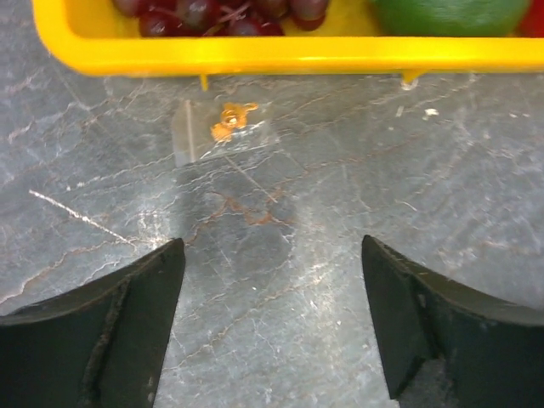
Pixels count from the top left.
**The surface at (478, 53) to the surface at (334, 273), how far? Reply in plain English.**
roughly 14.6 cm

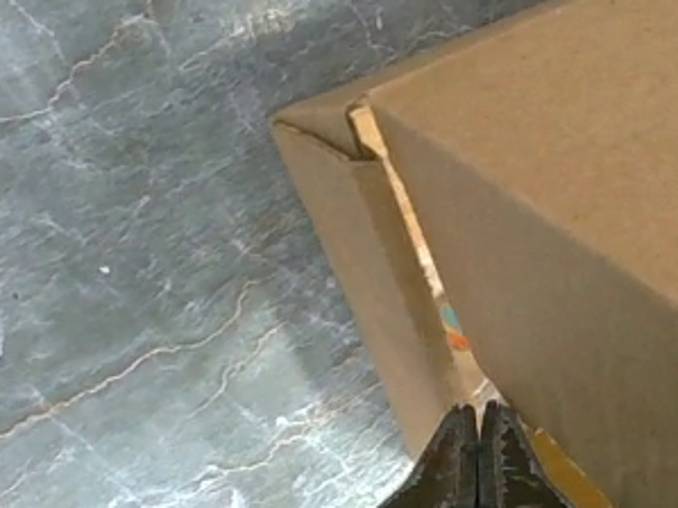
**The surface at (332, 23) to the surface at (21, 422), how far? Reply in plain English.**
roughly 9.8 cm

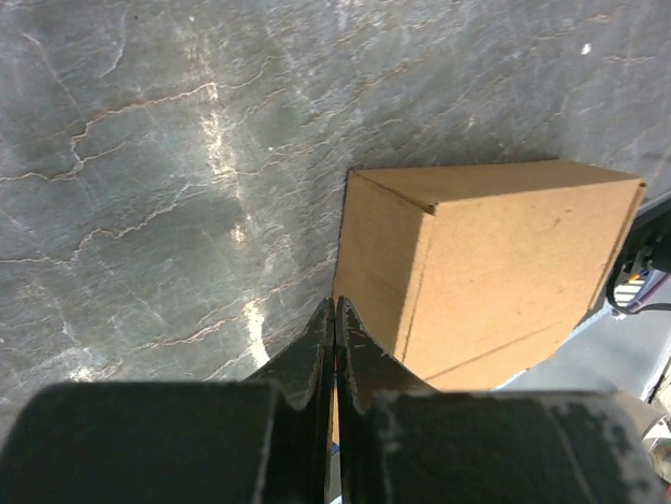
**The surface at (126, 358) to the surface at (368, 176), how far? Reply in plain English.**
roughly 12.2 cm

